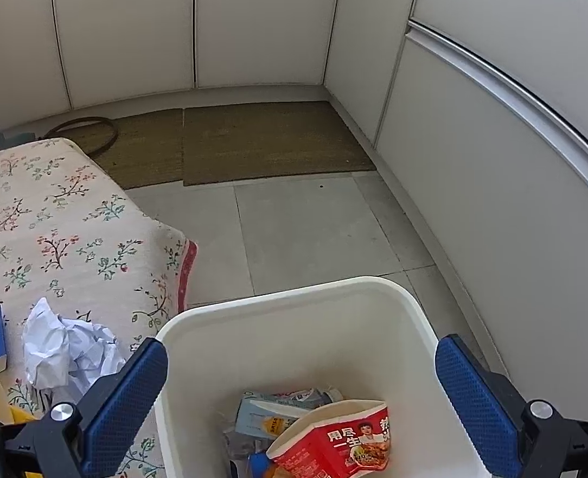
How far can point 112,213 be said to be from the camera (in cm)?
32.2

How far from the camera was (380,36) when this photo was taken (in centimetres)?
62.9

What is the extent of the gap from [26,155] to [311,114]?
83.8 cm

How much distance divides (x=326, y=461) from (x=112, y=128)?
3.312 feet

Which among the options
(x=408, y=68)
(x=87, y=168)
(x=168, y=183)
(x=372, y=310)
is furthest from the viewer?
(x=168, y=183)

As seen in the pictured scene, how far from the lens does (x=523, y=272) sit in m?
0.378

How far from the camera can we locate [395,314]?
286mm

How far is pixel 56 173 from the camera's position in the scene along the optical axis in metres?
0.352

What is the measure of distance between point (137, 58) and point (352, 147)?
67.7cm

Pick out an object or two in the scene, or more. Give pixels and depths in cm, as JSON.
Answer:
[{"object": "woven mat", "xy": [265, 142], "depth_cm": 88.5}, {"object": "tiled floor", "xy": [308, 226], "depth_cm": 69.4}]

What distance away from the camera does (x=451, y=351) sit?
9.1 cm

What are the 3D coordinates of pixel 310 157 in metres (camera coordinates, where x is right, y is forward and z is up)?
(0.041, 0.857, 0.213)

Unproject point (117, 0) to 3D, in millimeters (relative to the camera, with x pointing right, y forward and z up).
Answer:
(-469, 621, 632)

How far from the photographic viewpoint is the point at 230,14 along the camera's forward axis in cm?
75.9

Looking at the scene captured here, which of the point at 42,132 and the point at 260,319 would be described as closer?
the point at 260,319

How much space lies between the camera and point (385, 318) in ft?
0.967

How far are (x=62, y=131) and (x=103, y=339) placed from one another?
0.980 meters

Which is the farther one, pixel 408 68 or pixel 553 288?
pixel 408 68
